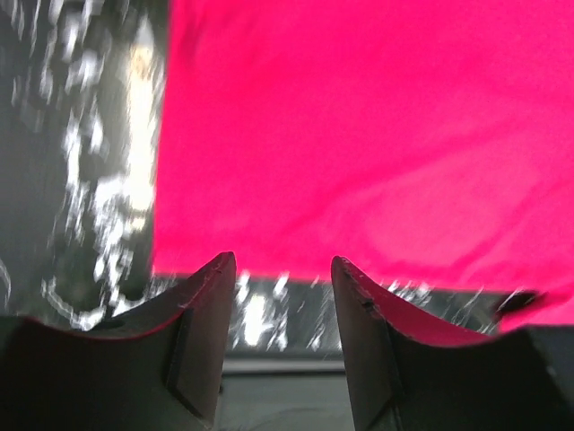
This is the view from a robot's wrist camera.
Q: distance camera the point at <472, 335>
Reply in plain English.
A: Seen from the camera, the point at <472, 335> lies at a depth of 2.7 in.
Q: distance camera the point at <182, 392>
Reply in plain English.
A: Seen from the camera, the point at <182, 392> lies at a depth of 3.0 in.
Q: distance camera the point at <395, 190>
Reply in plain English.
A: Seen from the camera, the point at <395, 190> lies at a depth of 10.9 in.
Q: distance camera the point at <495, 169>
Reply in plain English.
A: Seen from the camera, the point at <495, 169> lies at a depth of 11.2 in.
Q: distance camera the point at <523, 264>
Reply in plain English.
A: Seen from the camera, the point at <523, 264> lies at a depth of 13.3 in.
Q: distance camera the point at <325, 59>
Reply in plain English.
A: Seen from the camera, the point at <325, 59> lies at a depth of 8.8 in.
